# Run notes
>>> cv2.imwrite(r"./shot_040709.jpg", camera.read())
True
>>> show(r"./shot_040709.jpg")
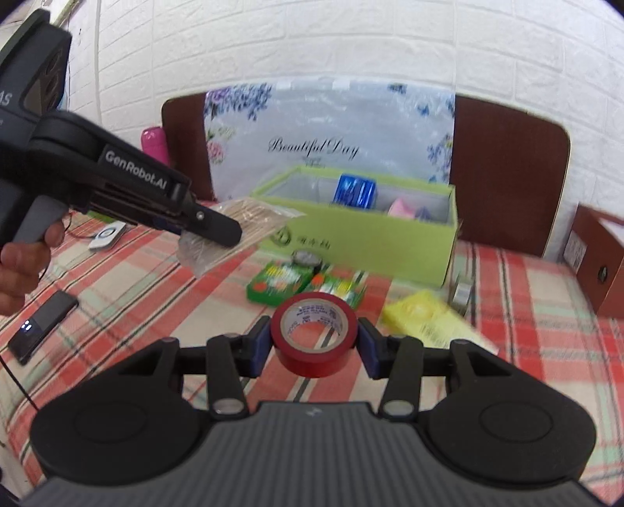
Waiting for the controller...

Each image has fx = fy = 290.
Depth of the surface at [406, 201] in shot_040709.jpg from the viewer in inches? About 18.0 in
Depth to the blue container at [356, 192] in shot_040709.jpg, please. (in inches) About 16.9 in
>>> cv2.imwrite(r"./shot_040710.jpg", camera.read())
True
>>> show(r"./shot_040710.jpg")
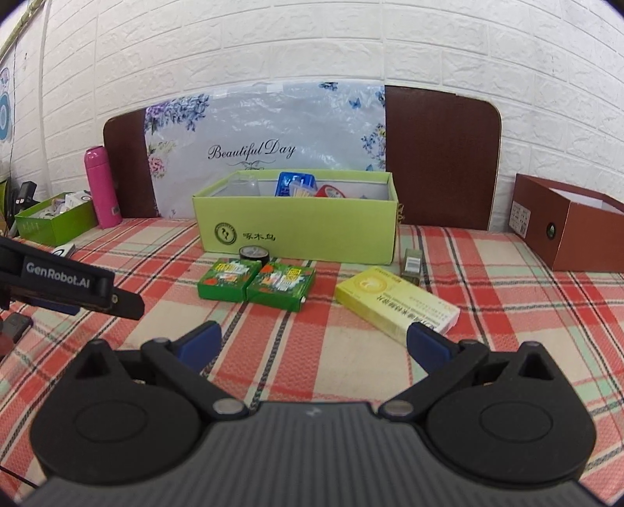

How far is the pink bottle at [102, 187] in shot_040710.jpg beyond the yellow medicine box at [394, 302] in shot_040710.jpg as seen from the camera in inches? About 9.7 in
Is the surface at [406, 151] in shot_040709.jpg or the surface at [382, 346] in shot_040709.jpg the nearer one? The surface at [382, 346] in shot_040709.jpg
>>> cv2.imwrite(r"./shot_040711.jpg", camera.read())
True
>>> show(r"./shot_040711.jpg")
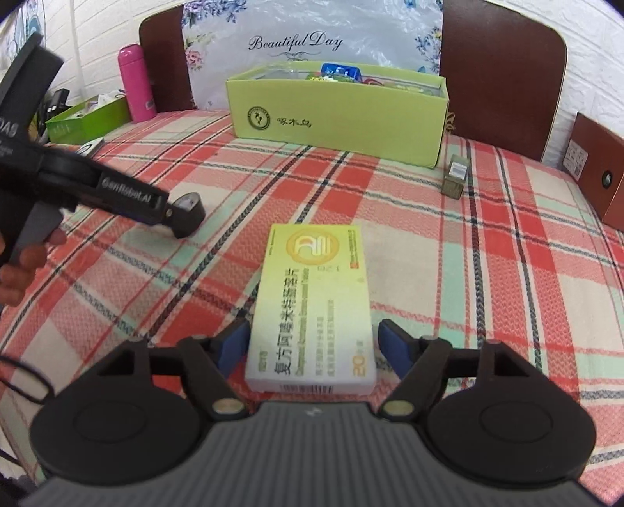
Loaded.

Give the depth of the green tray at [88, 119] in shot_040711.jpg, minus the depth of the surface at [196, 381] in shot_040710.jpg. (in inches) 14.6 in
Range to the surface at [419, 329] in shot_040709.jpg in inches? About 10.6 in
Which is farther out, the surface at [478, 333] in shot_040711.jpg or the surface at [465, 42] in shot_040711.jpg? The surface at [465, 42] in shot_040711.jpg
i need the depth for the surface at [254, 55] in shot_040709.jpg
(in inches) About 18.0 in
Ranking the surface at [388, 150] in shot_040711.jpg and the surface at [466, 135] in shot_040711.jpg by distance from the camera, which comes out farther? The surface at [466, 135] in shot_040711.jpg
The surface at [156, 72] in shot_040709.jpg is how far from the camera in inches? About 21.7 in
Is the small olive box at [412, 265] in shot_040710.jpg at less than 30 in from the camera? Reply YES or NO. YES
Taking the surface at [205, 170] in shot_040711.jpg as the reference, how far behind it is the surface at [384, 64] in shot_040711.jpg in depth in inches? About 2.1 in
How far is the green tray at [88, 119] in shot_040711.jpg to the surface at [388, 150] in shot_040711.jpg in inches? About 24.1 in
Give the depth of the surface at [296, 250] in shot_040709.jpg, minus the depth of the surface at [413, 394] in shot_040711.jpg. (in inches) 13.3 in
